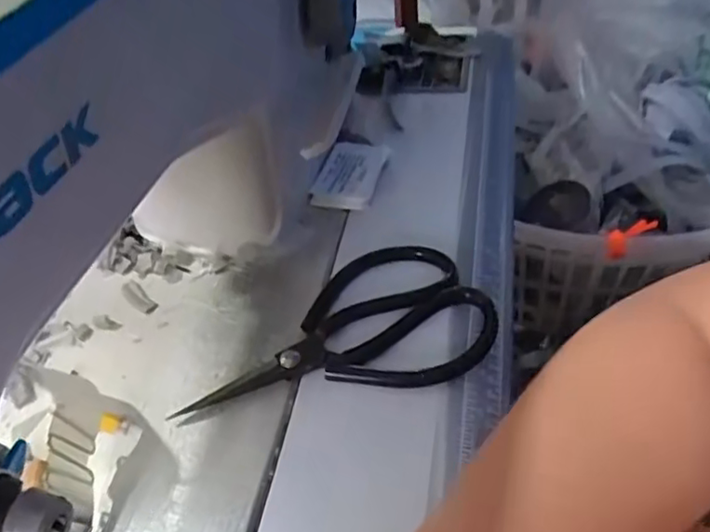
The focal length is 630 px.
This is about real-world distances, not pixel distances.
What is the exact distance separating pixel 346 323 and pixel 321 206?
4.62 inches

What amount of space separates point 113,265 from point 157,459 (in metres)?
0.156

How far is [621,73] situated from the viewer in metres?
0.809

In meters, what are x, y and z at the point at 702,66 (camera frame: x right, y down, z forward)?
(0.388, -0.223, 0.710)

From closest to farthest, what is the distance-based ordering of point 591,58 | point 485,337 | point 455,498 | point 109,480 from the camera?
point 455,498 → point 109,480 → point 485,337 → point 591,58

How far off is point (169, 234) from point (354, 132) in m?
0.186

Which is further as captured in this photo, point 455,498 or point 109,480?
point 109,480

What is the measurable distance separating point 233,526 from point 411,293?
167mm

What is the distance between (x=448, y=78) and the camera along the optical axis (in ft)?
2.023

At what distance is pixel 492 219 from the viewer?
2.802 ft

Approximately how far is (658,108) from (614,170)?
0.358 ft

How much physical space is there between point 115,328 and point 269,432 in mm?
132

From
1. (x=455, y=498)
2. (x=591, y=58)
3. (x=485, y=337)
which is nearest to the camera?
(x=455, y=498)

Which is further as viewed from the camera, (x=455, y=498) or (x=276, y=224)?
(x=276, y=224)

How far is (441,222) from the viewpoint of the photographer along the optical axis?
81.0cm

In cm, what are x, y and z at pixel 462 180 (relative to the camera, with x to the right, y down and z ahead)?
(12.9, -10.3, 76.0)

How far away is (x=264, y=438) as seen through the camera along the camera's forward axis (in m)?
0.330

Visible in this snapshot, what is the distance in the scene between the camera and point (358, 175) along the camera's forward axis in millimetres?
476

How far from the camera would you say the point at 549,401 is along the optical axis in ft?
0.915

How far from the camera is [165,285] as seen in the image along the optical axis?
41.5 cm

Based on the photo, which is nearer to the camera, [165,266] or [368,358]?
[368,358]

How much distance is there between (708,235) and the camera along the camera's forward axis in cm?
59.9

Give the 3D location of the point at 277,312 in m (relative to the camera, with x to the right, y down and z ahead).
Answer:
(-0.049, 0.030, 0.395)
